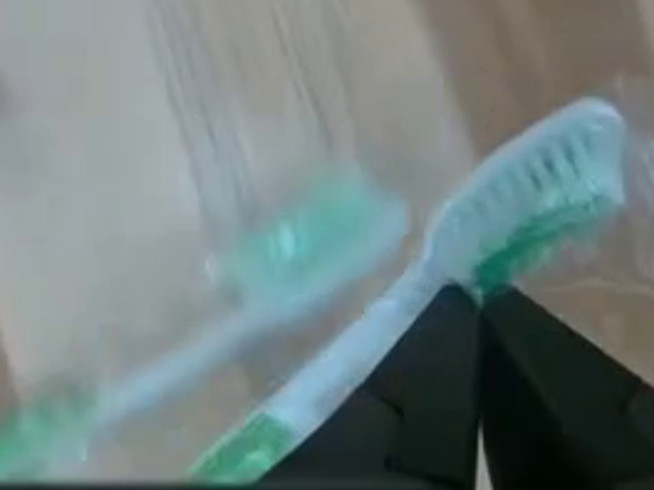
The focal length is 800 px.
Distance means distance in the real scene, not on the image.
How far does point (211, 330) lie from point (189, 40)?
5.4cm

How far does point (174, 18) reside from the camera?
150mm

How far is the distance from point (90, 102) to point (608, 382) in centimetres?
11.3

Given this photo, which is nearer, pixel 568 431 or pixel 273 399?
pixel 568 431

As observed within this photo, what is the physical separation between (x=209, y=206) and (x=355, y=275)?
0.099 ft

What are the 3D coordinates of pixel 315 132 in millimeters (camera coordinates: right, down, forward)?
(-2, -21, 148)

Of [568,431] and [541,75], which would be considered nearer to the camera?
[568,431]

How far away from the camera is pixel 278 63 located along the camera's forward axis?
148mm

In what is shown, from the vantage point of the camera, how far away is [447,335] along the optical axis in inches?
3.43

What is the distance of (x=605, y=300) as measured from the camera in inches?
5.66

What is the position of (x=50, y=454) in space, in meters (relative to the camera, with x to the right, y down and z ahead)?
(-0.051, 0.039, 0.159)

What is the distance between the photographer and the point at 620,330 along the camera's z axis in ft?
0.472

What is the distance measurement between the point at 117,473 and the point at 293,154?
6.8cm

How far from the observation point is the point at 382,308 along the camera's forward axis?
0.150m

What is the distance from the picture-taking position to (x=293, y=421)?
0.503 feet

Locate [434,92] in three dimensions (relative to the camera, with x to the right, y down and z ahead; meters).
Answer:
(0.020, -0.028, 0.145)

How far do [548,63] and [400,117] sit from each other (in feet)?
0.095

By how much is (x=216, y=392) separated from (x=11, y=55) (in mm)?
74

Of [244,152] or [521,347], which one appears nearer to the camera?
[521,347]

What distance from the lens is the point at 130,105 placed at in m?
0.153

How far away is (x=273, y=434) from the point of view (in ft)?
0.505
